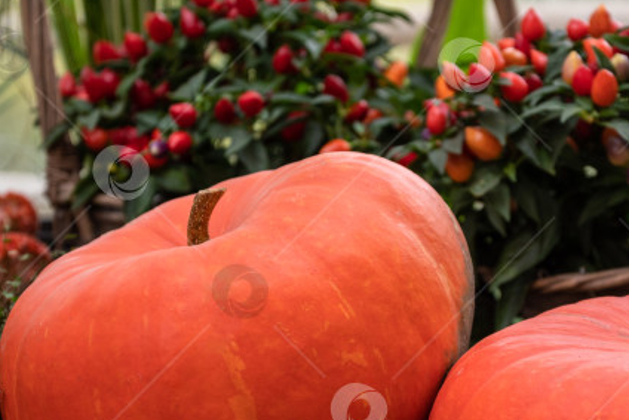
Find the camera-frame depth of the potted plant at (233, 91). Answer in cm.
123.9
